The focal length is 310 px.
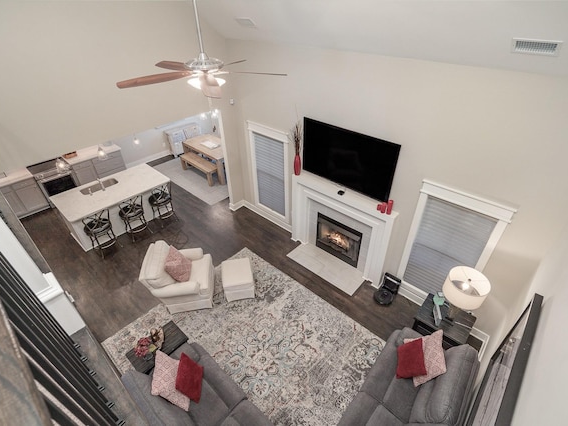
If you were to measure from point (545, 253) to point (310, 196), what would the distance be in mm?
3275

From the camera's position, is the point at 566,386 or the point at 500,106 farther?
the point at 500,106

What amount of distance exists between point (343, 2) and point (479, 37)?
131cm

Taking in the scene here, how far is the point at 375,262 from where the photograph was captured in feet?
16.9

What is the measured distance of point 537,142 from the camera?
3.06 metres

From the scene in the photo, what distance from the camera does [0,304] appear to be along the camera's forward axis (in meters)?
0.48

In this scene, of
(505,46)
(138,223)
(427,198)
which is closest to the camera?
(505,46)

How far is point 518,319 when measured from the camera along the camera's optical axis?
2.94m

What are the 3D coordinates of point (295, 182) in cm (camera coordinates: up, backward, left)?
(54, -552, -21)

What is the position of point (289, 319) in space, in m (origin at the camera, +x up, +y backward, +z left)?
(-1.68, -4.93, -0.09)

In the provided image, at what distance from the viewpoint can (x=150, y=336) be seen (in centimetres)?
417

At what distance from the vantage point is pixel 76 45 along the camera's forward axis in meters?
4.08

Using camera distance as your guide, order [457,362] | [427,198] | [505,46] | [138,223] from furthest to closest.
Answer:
[138,223] → [427,198] → [457,362] → [505,46]

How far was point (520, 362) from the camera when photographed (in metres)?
2.04

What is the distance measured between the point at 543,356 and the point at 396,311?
336 centimetres

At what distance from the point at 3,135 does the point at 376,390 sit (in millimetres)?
5478

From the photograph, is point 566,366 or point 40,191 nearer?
point 566,366

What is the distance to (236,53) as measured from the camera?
5347mm

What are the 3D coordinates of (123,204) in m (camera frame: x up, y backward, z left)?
(0.18, -6.55, 3.33)

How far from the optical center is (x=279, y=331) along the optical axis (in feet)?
15.6

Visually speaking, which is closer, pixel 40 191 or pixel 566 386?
pixel 566 386

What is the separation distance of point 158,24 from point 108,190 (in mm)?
3498

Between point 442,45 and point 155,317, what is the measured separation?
5.28m
